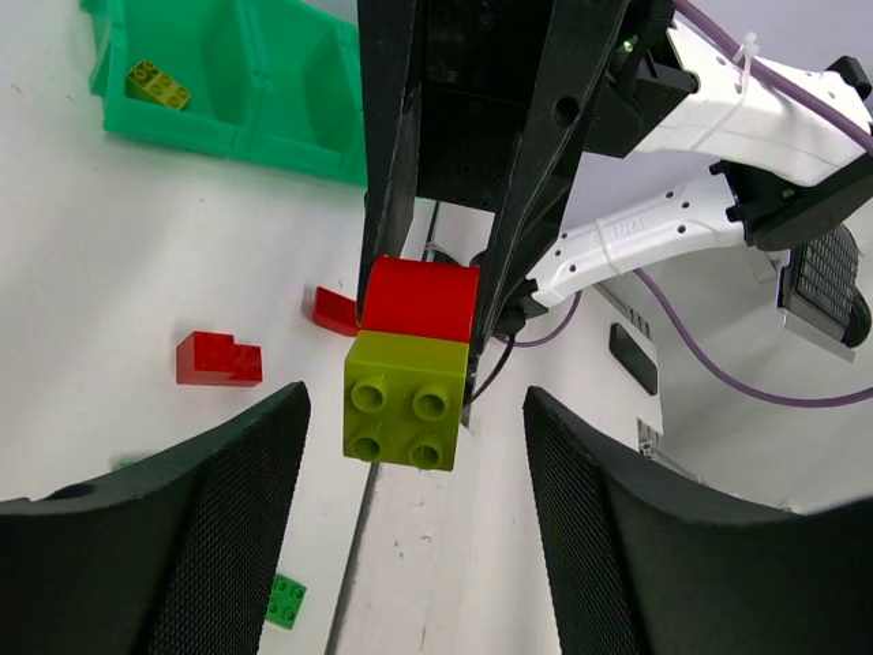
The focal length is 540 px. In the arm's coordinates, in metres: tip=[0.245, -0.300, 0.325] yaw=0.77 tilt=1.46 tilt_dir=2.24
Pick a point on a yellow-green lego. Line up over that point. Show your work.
Yellow-green lego: at (404, 381)
Where the gripper would land: (117, 536)
Offset right in the picture ≈ -0.013 m (measured parallel to the ground, though from here the point appears right of the landing spot)
Offset up in the picture ≈ -0.005 m (measured parallel to the ground, though from here the point appears above the landing spot)
Picture right, in the arm's axes = (cos(yaw), sin(yaw)) = (cos(0.77), sin(0.77)) = (0.718, 0.696)
Picture up, in the arm's axes = (-sin(yaw), cos(yaw)) = (-0.696, 0.718)
Move = offset right × picture right + offset up × picture up = -0.013 × (0.718, 0.696) + (-0.005) × (-0.696, 0.718) = (-0.006, -0.013) m
New position = tip + move = (0.245, -0.300) + (-0.006, -0.013) = (0.239, -0.313) m
Length of the move = √((-0.006)² + (-0.013)²) = 0.014 m
Lined up before moving (within 0.02 m)? 0.014 < 0.02, so yes
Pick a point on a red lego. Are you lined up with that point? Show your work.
Red lego: at (416, 299)
Where the gripper would land: (117, 536)
Offset right in the picture ≈ -0.007 m (measured parallel to the ground, though from here the point appears right of the landing spot)
Offset up in the picture ≈ 0.024 m
Picture right, in the arm's axes = (cos(yaw), sin(yaw)) = (cos(0.77), sin(0.77)) = (0.718, 0.696)
Picture up, in the arm's axes = (-sin(yaw), cos(yaw)) = (-0.696, 0.718)
Move = offset right × picture right + offset up × picture up = -0.007 × (0.718, 0.696) + 0.024 × (-0.696, 0.718) = (-0.022, 0.012) m
New position = tip + move = (0.245, -0.300) + (-0.022, 0.012) = (0.223, -0.288) m
Length of the move = √((-0.022)² + 0.012²) = 0.025 m
Lined up (within 0.02 m)? 0.025 ≥ 0.02, so no
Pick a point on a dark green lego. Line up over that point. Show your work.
Dark green lego: at (287, 597)
Where the gripper would land: (117, 536)
Offset right in the picture ≈ 0.128 m
Offset up in the picture ≈ -0.027 m
Picture right, in the arm's axes = (cos(yaw), sin(yaw)) = (cos(0.77), sin(0.77)) = (0.718, 0.696)
Picture up, in the arm's axes = (-sin(yaw), cos(yaw)) = (-0.696, 0.718)
Move = offset right × picture right + offset up × picture up = 0.128 × (0.718, 0.696) + (-0.027) × (-0.696, 0.718) = (0.111, 0.070) m
New position = tip + move = (0.245, -0.300) + (0.111, 0.070) = (0.356, -0.230) m
Length of the move = √(0.111² + 0.070²) = 0.131 m
Lined up before moving (within 0.02 m)? 0.131 ≥ 0.02, so no
